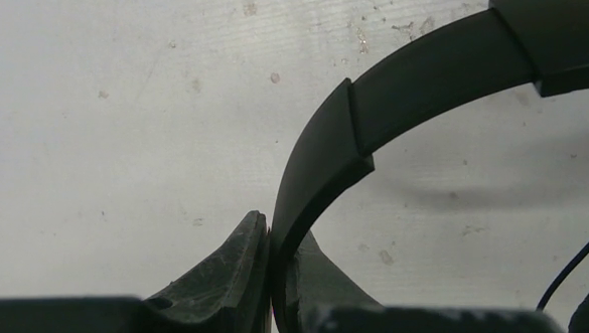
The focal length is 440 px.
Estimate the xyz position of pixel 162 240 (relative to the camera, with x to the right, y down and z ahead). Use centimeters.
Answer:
(-10.7, 6.0, 35.1)

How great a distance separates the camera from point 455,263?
0.292m

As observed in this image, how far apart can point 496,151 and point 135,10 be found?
0.849ft

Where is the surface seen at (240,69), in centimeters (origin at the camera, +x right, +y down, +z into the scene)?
(-3.7, -6.5, 29.6)

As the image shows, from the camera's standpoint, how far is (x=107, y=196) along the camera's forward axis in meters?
0.353

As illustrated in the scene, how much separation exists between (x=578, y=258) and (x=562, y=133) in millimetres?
81

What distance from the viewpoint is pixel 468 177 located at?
27.6 cm

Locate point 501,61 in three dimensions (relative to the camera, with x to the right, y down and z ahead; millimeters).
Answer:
(33, -17, 70)

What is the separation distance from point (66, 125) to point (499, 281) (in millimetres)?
341

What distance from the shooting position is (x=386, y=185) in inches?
11.46

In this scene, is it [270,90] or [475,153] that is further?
[270,90]

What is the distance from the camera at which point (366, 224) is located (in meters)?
0.302

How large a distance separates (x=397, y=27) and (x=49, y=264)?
35.5 cm

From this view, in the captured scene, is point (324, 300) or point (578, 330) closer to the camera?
point (324, 300)

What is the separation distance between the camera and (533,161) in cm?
26.3

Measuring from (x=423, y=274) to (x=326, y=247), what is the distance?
0.069 metres

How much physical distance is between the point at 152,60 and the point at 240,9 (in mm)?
76

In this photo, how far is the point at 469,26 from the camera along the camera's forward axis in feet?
0.258

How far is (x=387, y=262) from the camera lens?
1.001ft

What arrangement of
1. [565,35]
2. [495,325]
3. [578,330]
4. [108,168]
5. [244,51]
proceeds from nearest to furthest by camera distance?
1. [495,325]
2. [565,35]
3. [578,330]
4. [244,51]
5. [108,168]

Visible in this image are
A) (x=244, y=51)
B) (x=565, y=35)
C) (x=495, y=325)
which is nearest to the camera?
(x=495, y=325)

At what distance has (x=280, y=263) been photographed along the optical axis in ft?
0.330

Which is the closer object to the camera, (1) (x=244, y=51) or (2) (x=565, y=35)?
(2) (x=565, y=35)
